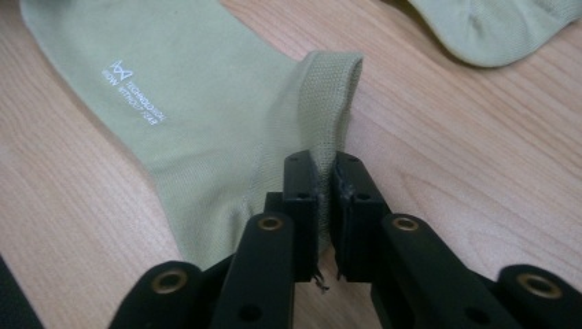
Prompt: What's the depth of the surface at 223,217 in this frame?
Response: 3.7in.

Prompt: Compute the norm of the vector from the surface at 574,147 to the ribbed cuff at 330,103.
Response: 4.0in.

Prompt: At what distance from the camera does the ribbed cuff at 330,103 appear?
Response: 3.9in.

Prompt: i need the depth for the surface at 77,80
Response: 5.2in.

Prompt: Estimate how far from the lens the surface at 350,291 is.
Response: 4.0in.

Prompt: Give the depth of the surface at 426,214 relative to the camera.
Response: 4.3in.

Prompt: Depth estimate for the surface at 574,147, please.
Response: 4.6in.

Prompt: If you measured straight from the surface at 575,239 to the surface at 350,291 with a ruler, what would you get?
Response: 3.2in.

